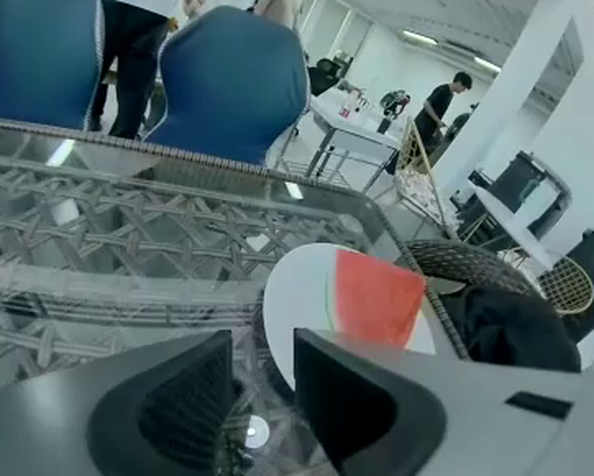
pixel (450, 45) camera range (centimetres): 346.3
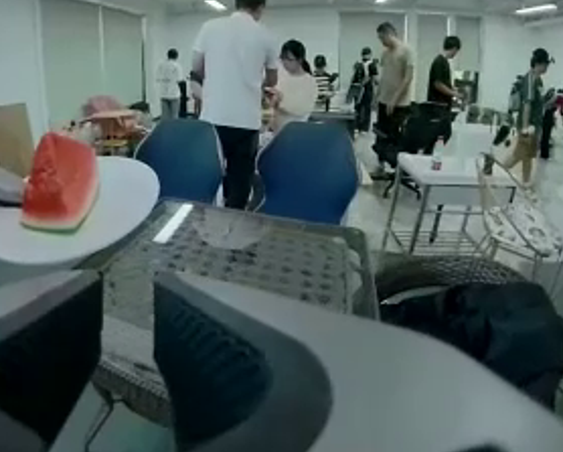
pixel (161, 33) camera range (centimetres): 490.3
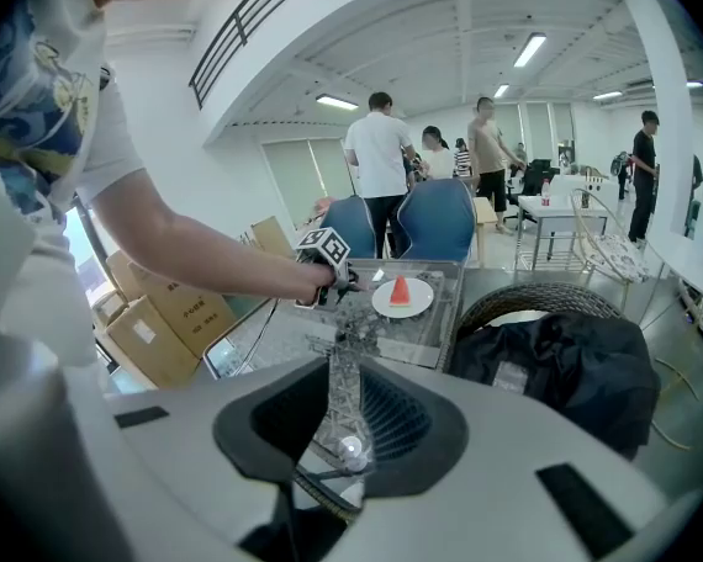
pixel (406, 116) camera range (centimetres): 415.3
